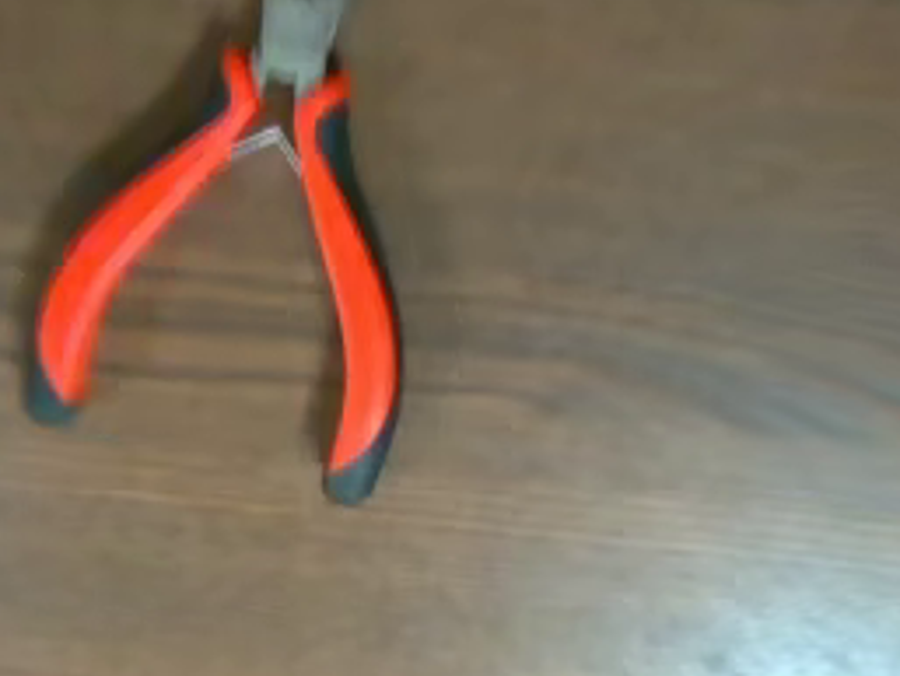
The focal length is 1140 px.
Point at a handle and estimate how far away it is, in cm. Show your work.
Location: (141, 208)
Edge pixels: (28, 403), (240, 52)
Span in pixels = sqrt((240 - 28)**2 + (403 - 52)**2) = 410 px
True span ~ 7.8 cm
Distance = focal length * true span / span in pixels = 1140 * 7.8 / 410 = 21.7 cm
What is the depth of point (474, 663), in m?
0.254
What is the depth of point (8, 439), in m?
0.235
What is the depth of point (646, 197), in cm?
22.4
